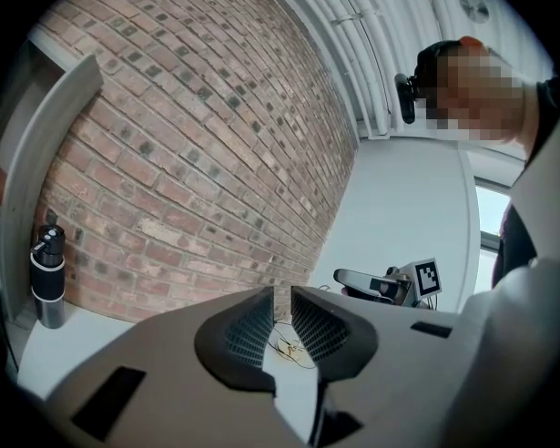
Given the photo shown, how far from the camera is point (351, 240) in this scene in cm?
101.0

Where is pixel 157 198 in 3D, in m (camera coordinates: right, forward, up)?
(-0.329, 0.298, 0.066)

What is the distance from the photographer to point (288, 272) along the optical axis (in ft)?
2.665

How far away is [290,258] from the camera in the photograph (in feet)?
2.583

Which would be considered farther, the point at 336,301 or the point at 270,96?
the point at 270,96

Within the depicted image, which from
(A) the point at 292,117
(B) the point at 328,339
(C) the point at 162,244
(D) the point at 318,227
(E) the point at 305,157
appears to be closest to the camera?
(B) the point at 328,339

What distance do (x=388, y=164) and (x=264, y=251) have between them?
1417mm

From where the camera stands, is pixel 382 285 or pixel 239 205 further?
pixel 239 205

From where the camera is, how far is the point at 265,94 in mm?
429

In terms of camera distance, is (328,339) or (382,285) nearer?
(328,339)

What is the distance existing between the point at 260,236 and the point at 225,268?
0.197 meters

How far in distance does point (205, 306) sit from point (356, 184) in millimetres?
1404

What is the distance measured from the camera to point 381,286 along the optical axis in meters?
0.187

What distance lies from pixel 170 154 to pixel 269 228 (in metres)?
0.462

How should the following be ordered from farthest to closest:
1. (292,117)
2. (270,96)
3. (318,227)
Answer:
(318,227) → (292,117) → (270,96)

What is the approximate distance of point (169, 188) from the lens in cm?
31.6

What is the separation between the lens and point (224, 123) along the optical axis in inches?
14.49

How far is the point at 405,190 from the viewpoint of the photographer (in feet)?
3.021

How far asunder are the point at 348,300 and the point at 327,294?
0.016 meters

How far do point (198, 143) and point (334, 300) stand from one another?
0.471 metres

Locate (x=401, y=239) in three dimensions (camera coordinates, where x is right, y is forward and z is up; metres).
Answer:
(0.901, 0.825, -0.115)

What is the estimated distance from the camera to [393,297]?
0.178 meters

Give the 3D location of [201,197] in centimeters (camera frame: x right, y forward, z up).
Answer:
(-24.0, 38.6, 8.2)
